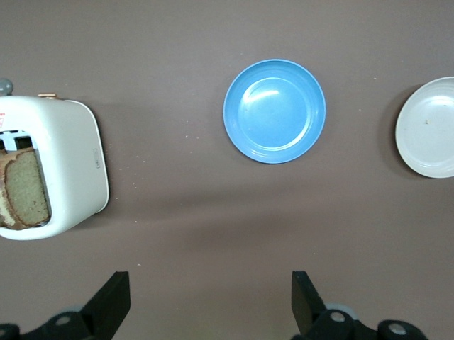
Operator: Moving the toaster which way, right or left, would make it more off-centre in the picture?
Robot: left
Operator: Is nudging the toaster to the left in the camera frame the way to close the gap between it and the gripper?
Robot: no
